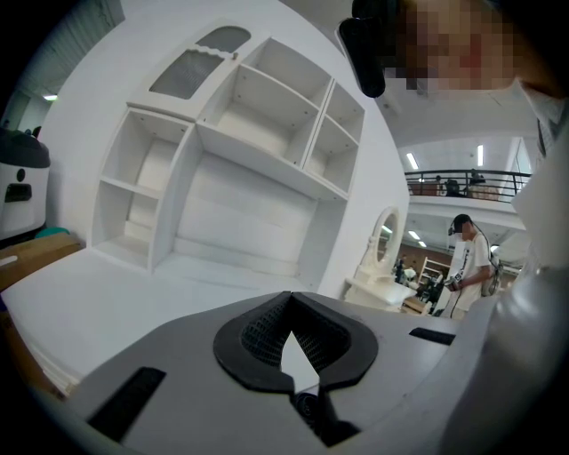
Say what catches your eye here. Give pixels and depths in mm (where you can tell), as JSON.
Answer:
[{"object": "person", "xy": [467, 262]}, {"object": "white vanity mirror", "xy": [384, 241]}, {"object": "white hutch", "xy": [241, 161], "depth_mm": 559}]

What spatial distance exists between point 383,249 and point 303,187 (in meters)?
1.386

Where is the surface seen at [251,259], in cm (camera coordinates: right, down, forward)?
(-19.1, 17.8, 68.7)

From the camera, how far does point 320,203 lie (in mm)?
801

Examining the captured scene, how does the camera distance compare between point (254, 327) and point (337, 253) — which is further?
point (337, 253)

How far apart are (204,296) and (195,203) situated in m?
0.413

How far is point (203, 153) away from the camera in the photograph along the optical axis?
1.711 feet

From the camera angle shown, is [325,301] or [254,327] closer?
[254,327]

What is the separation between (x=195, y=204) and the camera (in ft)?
1.802

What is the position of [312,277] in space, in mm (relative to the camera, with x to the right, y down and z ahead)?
(135, 276, 688)

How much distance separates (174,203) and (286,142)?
0.632 meters

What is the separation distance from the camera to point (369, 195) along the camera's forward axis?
3.663 ft

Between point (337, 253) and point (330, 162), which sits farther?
point (337, 253)

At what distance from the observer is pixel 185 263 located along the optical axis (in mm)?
477

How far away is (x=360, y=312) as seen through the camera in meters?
0.071

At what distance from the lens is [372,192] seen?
44.51 inches

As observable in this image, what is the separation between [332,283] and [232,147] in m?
1.159

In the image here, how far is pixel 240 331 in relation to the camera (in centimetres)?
5.5
